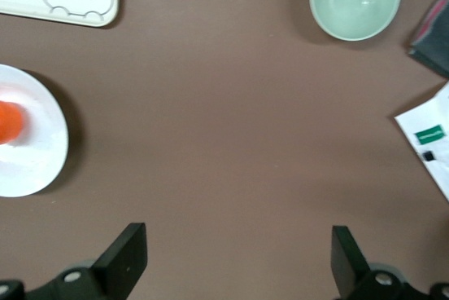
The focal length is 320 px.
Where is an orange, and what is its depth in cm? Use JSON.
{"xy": [10, 122], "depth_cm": 50.5}
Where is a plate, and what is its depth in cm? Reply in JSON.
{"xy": [37, 161], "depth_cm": 54.7}
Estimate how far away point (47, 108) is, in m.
0.521
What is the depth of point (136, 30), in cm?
50.8
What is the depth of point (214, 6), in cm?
49.5
